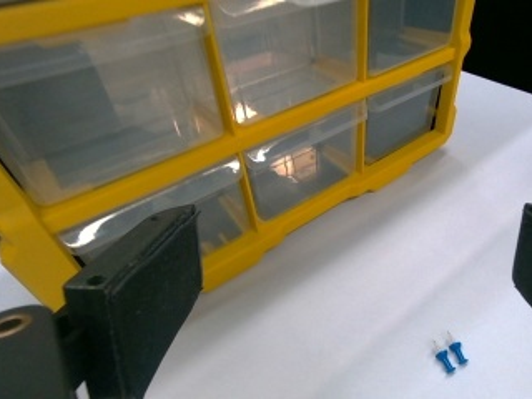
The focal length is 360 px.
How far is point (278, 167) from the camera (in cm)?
29.0
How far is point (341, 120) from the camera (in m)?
0.294
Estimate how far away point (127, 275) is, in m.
0.065
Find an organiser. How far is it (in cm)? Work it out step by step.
Location: (90, 103)
Endpoints: (78, 33), (110, 180)
Apparent size = √((110 - 78)² + (180 - 33)²) = 150 px
True size ≈ 7.9 cm
Depth = focal length × true size / apparent size = 360 × 7.9 / 150 = 19.0 cm
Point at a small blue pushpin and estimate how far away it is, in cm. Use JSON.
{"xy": [456, 344], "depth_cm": 24.4}
